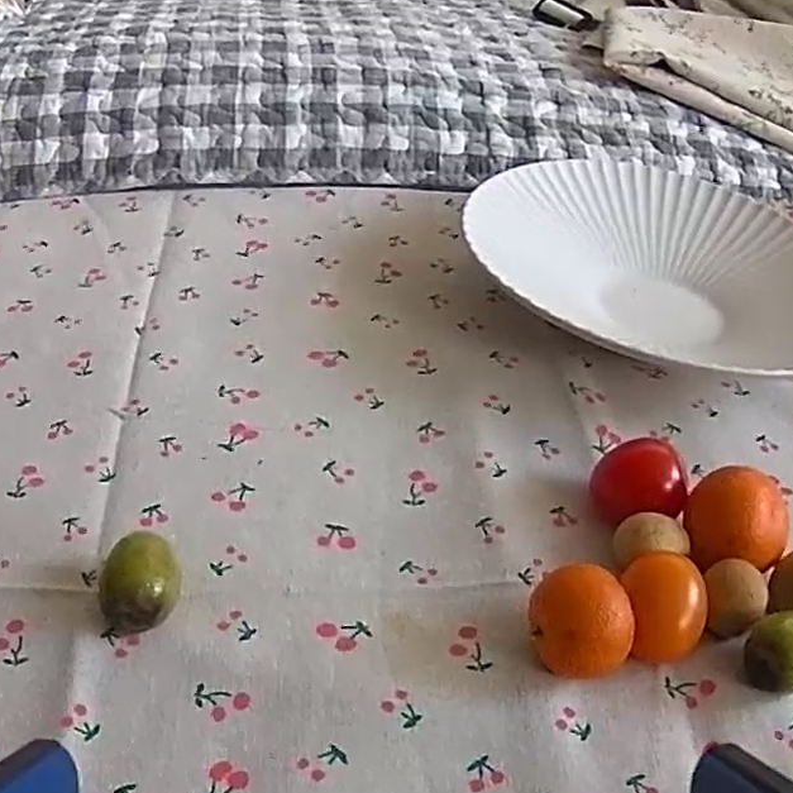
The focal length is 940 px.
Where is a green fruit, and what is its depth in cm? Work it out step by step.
Location: (141, 572)
Edges: (129, 533), (148, 629)
Span in the image = √((148 − 129)² + (629 − 533)²) = 98 px
Physical span ≈ 3.2 cm
Depth = focal length × physical span / span in the image = 940 × 3.2 / 98 = 30.7 cm
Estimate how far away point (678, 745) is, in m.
0.286
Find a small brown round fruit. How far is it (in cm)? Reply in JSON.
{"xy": [737, 595], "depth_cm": 30.5}
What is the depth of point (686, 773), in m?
0.279
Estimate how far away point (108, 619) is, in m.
0.308
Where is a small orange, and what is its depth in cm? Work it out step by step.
Location: (583, 624)
Edges: (571, 564), (592, 677)
Span in the image = √((592 − 571)² + (677 − 564)²) = 115 px
Physical span ≈ 3.6 cm
Depth = focal length × physical span / span in the image = 940 × 3.6 / 115 = 29.4 cm
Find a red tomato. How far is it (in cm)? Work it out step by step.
Location: (639, 474)
Edges: (589, 489), (686, 472)
Span in the image = √((686 − 589)² + (489 − 472)²) = 98 px
Physical span ≈ 3.7 cm
Depth = focal length × physical span / span in the image = 940 × 3.7 / 98 = 35.5 cm
